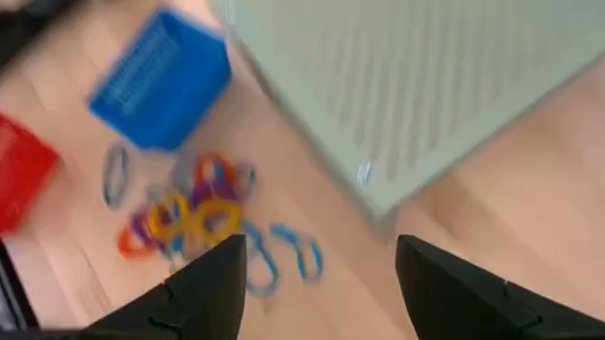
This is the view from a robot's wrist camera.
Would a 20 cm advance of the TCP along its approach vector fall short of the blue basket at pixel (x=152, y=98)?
yep
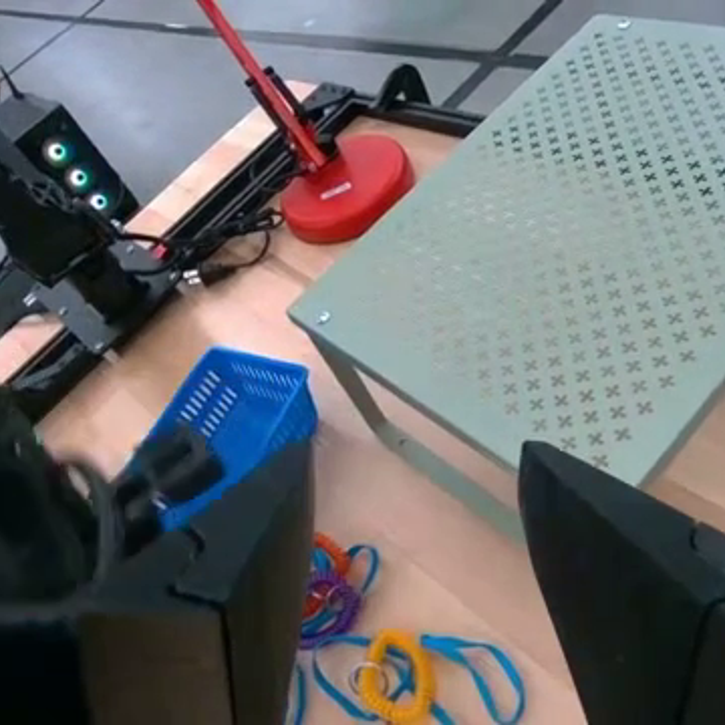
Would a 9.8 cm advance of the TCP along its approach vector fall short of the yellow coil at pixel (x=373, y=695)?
yep
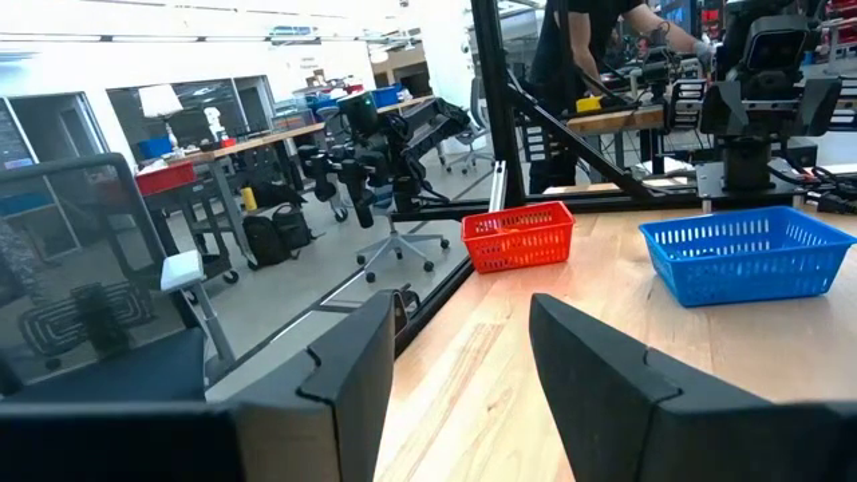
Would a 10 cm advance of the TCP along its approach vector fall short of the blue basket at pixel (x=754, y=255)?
yep
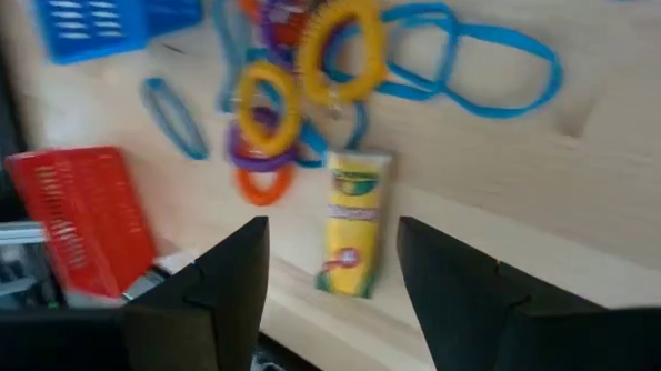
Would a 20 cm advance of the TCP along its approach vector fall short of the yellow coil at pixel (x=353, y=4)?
nope
